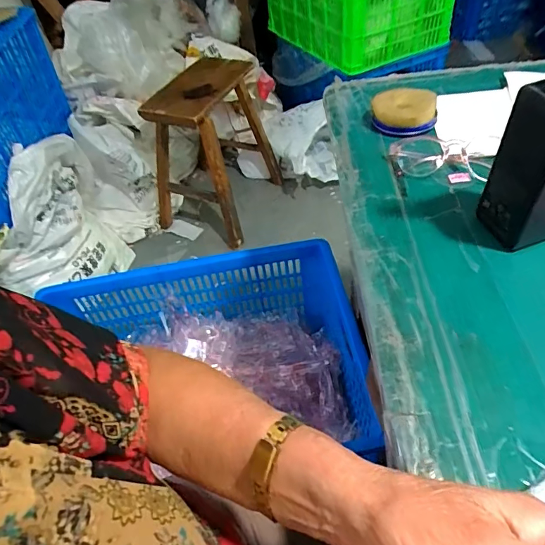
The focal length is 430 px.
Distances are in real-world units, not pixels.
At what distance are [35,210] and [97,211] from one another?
311 millimetres

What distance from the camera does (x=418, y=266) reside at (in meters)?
0.37

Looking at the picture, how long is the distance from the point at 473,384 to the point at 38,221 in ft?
3.73

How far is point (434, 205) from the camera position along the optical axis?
41.4 cm

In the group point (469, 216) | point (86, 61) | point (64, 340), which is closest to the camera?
point (64, 340)

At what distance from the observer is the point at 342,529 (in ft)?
0.71

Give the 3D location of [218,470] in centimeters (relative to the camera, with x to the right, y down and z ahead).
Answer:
(-3.5, 13.0, 28.2)

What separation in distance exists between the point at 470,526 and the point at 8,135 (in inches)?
52.77

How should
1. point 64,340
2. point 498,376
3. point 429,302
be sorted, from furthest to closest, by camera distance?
point 429,302
point 498,376
point 64,340

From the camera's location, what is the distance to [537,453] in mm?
265

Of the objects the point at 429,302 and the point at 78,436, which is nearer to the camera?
the point at 78,436

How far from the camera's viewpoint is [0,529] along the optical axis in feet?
0.61

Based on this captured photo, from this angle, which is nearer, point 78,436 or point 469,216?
point 78,436

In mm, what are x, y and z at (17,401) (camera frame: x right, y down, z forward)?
(-126, 64, 210)

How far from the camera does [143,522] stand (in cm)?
25.1

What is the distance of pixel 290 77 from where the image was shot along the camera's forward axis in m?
1.68

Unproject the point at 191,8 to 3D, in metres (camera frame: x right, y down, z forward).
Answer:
(-0.296, -0.958, 1.528)

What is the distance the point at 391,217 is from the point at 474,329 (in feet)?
0.43

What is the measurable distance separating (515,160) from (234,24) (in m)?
1.70

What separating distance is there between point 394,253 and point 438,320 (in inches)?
2.94

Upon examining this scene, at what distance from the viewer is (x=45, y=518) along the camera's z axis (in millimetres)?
201

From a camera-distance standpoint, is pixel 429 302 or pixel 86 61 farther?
pixel 86 61

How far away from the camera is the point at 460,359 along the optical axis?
312mm
